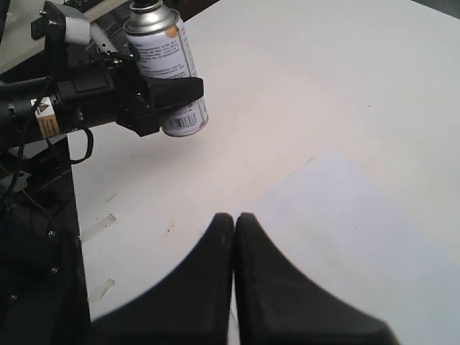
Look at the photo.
Input: Roughly how long would you say the label near (45, 115) is? Answer in a sentence.
Output: The longest measurement of the label near (45, 115) is around 35 mm.
Input: depth from camera for the label near (45, 115)
Answer in a sentence.
Output: The label near (45, 115) lies at roughly 334 mm from the camera.
